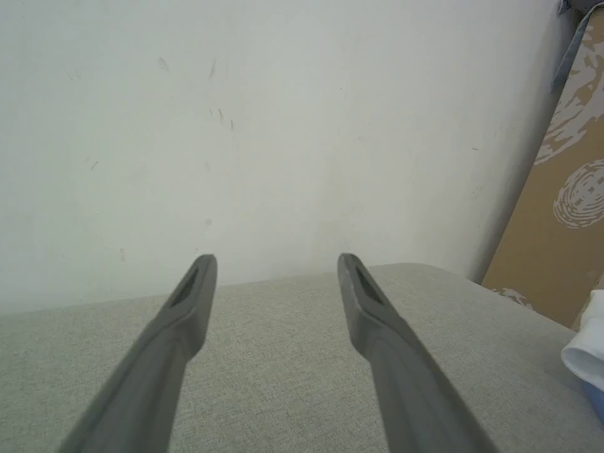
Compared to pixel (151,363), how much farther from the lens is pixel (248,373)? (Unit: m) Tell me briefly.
0.186 meters.
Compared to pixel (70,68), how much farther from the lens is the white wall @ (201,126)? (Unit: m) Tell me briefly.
0.099 meters.
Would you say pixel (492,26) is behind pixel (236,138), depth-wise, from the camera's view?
yes
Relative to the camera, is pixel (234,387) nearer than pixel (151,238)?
yes
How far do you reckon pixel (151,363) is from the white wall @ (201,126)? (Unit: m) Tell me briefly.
Approximately 0.417 meters.
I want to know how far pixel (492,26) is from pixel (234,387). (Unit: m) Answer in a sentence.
It's about 0.765 meters.
